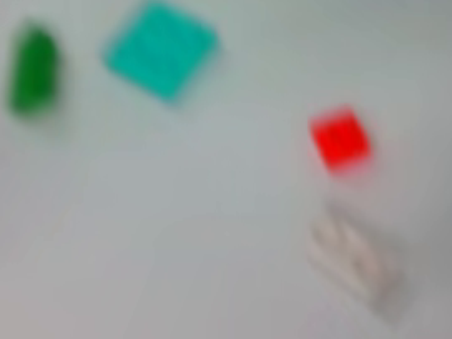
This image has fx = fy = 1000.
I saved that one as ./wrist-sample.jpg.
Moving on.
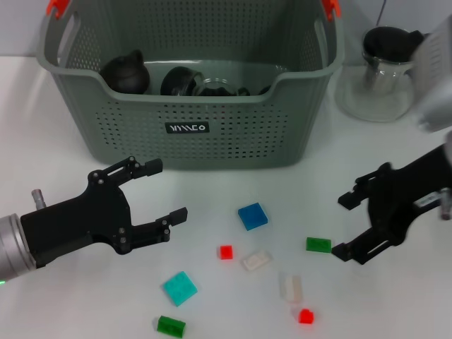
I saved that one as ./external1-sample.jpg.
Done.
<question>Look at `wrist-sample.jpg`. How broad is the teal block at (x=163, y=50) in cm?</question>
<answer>3.2</answer>
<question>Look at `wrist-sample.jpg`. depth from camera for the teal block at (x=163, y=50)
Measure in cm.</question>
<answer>35.9</answer>
